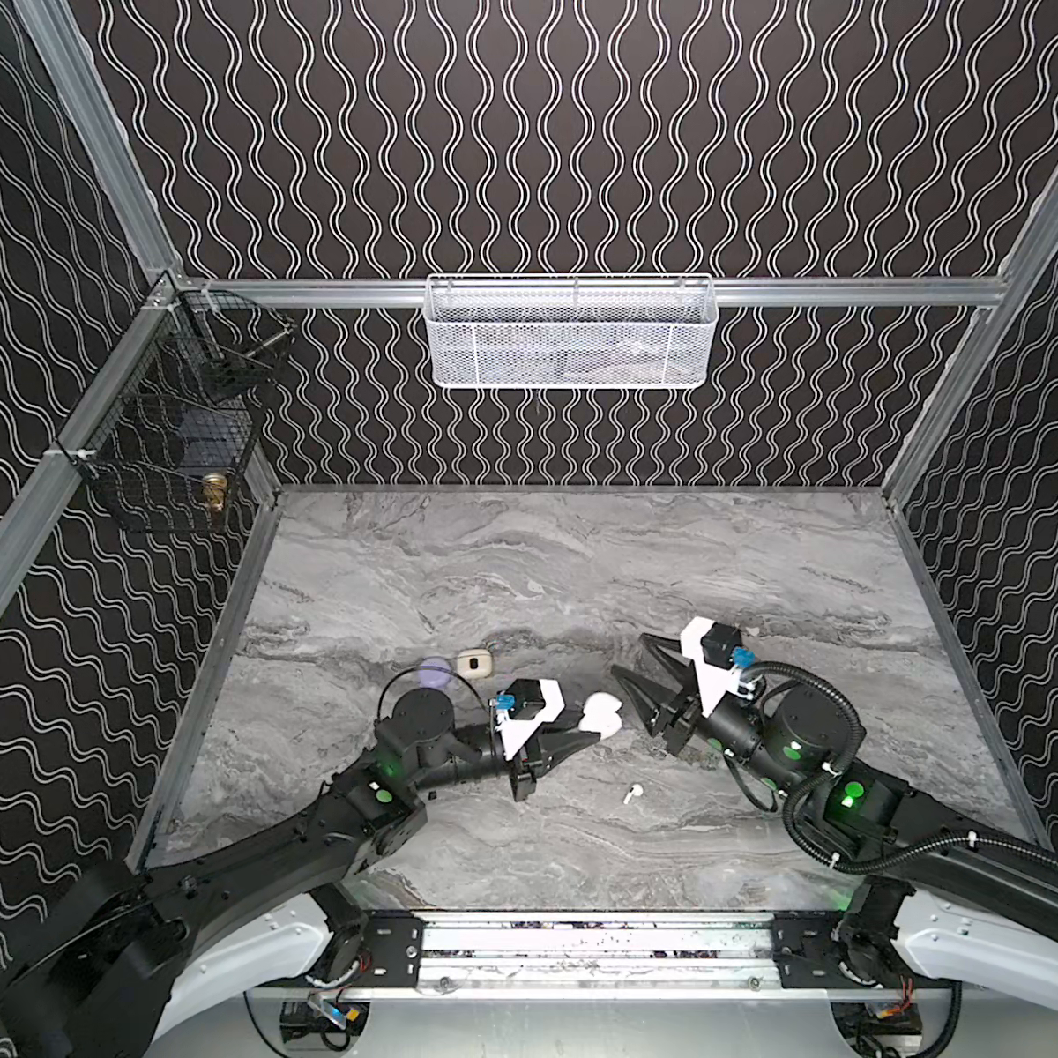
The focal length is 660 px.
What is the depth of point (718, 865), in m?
0.822
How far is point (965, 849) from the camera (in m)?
0.514
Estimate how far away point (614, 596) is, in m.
1.083
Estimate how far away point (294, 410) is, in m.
1.141
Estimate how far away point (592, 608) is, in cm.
106.0
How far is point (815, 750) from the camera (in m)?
0.536
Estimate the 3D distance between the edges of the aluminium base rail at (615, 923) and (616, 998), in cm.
7.6
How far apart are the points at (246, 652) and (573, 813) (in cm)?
55.6
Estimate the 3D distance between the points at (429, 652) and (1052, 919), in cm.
77.4
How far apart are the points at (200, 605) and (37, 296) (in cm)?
49.2
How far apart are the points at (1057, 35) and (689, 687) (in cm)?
83.9
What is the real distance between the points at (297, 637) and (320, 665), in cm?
7.1
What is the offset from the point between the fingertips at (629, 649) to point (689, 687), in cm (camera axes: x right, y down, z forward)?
4.9, 2.7, -6.6
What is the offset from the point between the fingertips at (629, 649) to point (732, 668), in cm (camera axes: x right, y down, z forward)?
7.8, 0.2, -10.9
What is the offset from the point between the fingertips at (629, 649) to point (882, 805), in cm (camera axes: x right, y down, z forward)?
20.2, 11.7, -12.9
